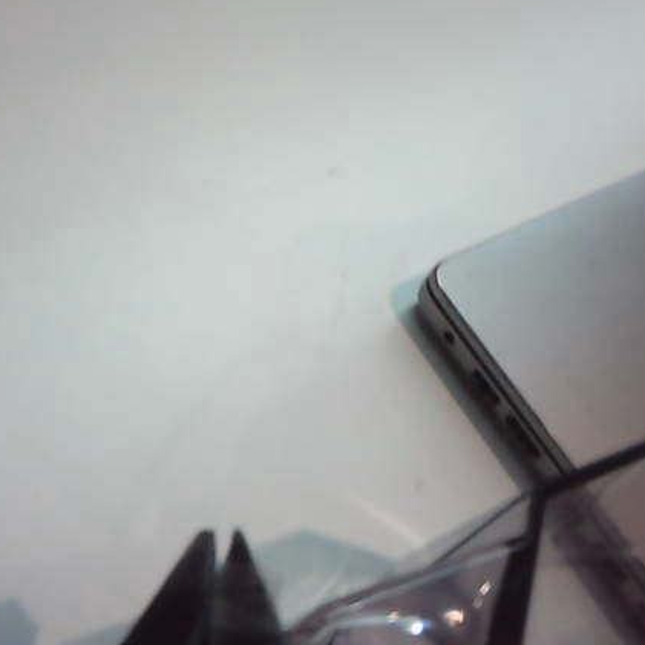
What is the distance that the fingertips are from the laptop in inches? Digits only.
7.6
